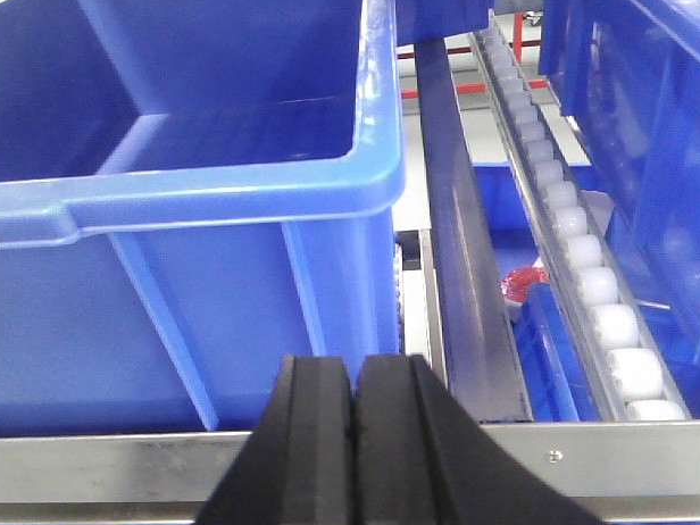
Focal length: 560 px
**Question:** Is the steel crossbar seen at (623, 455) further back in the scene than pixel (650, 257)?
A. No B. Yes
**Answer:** A

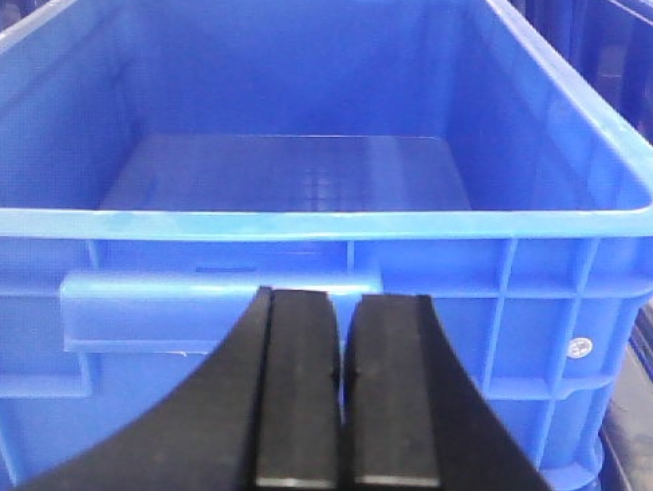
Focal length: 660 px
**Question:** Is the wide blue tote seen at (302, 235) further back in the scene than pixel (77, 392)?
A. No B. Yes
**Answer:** A

